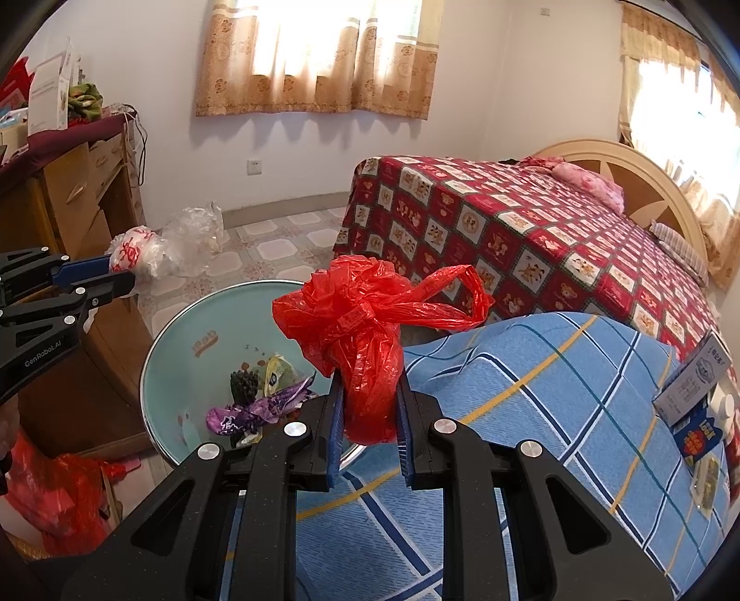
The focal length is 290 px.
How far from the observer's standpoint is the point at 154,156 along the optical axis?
1017mm

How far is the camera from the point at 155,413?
17.3 centimetres

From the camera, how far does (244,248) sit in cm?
141.8

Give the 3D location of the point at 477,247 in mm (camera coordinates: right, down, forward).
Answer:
(284, -142, 681)

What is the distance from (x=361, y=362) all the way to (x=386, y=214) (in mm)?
911

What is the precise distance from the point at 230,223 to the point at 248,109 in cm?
70.1

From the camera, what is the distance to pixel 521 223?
0.586m

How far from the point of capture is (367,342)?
0.360 ft

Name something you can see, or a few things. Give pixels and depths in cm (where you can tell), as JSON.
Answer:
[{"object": "milk carton", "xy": [694, 384]}, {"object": "clear bag", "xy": [153, 245]}, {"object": "blue plaid cloth", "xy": [555, 393], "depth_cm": 21.0}, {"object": "crumpled red plastic bag", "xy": [361, 323], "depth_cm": 11.2}, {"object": "wooden dresser", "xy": [79, 194]}]

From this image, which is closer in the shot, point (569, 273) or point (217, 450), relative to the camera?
point (217, 450)

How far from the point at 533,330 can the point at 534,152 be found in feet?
8.579

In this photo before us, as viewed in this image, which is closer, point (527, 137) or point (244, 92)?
point (244, 92)

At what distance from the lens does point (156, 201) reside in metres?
1.181

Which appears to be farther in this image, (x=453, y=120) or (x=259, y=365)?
(x=453, y=120)

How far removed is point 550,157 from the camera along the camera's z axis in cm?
175.8

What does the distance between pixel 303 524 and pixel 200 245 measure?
0.191m

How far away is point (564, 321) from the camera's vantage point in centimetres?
29.2

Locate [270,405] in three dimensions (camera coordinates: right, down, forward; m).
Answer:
(-0.107, 0.115, 0.295)
